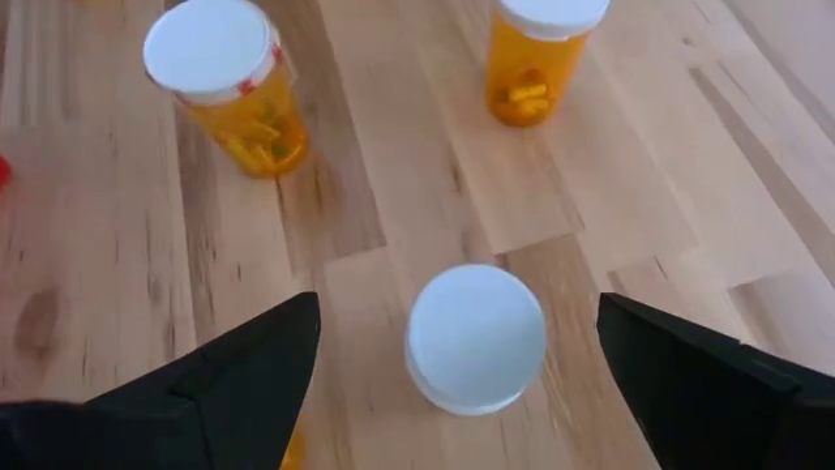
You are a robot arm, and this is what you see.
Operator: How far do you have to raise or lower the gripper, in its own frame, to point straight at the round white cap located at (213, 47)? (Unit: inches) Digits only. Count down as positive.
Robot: -2.6
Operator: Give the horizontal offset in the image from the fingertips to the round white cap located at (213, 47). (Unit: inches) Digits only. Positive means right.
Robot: -3.4
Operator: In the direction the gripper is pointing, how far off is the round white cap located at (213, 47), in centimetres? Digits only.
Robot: 6.6
